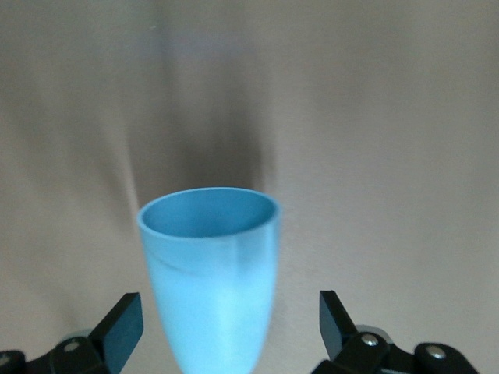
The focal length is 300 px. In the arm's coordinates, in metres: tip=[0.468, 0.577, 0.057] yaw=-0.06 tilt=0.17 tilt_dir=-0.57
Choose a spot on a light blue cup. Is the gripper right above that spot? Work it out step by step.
Light blue cup: pixel (210, 239)
Going straight down, the gripper lands at: (231, 297)
Error right in the picture ≈ -0.011 m
Error up in the picture ≈ 0.042 m
Picture right, in the arm's axes = (cos(yaw), sin(yaw)) = (cos(-0.06), sin(-0.06)) = (0.998, -0.060)
Picture up, in the arm's axes = (-sin(yaw), cos(yaw)) = (0.060, 0.998)
Move = error right × picture right + error up × picture up = -0.011 × (0.998, -0.060) + 0.042 × (0.060, 0.998) = (-0.008, 0.043) m
Target = tip + move = (0.468, 0.577) + (-0.008, 0.043) = (0.460, 0.620) m
Length of the move = √((-0.008)² + 0.043²) = 0.044 m
Lined up (within 0.02 m)? 0.044 ≥ 0.02, so no
